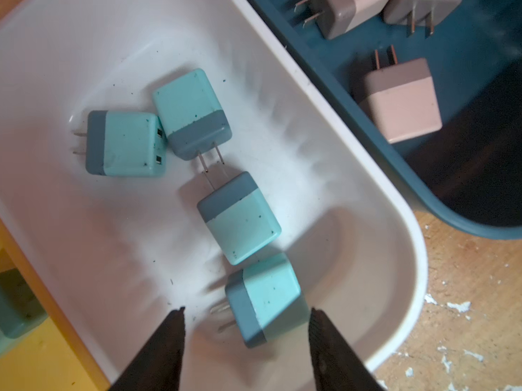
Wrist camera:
Getting the TCP in line with the white tray @ [47, 37] takes 11.7 cm to the left and 9.9 cm up.
With respect to the gripper tips, the lateral displacement of the teal plug @ [268, 296] is 1.5 cm to the right.
Ignoring sideways offset, the teal plug @ [268, 296] is ahead of the fingertips along the gripper's pointing direction by 4.3 cm.
In the pointing direction, the distance still to close between the jaws and the white tray @ [47, 37] is 10.2 cm.
